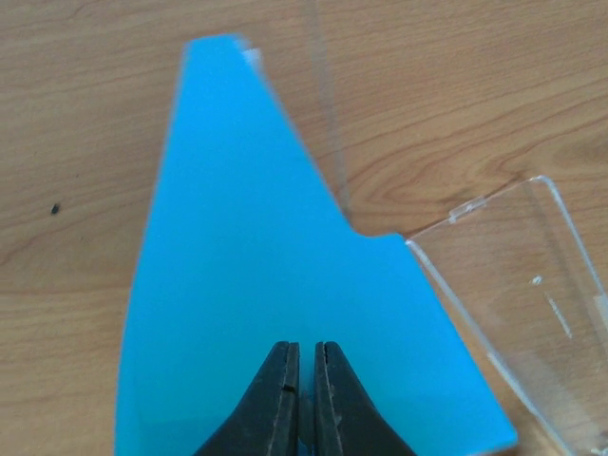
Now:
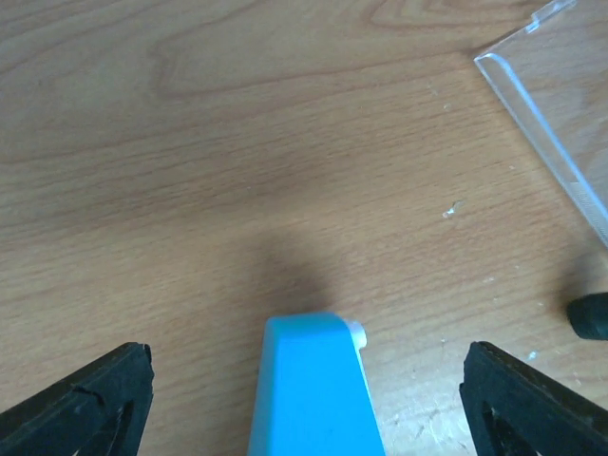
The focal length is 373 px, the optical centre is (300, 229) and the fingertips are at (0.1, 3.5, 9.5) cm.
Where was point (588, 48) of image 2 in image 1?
[504, 237]
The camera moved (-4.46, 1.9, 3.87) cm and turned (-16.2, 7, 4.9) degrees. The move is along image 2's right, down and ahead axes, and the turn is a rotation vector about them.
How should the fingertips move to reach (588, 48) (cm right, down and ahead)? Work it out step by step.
In image 1: (504, 237)
Lens distortion: small
With the camera's turn undone = (504, 237) rotated by (16.2, -7, -4.9) degrees = (450, 116)
Shift in x = 450 − 588 = -138 px
Pixels from centre = 450 − 300 = 150 px
Depth = (focal length × move right − pixels from centre × move ahead) ÷ shift = (373 × (-4.46) − 150 × 3.87) ÷ (-138) = (-1663.58 − 580.5) ÷ (-138) = -2244.08 ÷ (-138) = 16.3 cm
Right of the camera ≈ 12.8 cm
Down from the camera ≈ -7.9 cm
From the fingertips = (right, down, depth) − fingertips = (12.8, -7.9, 16.3) − (0.1, 3.5, 9.5) = (12.7, -11.4, 6.8) cm
If I closed now, would that point be between the fingertips? no
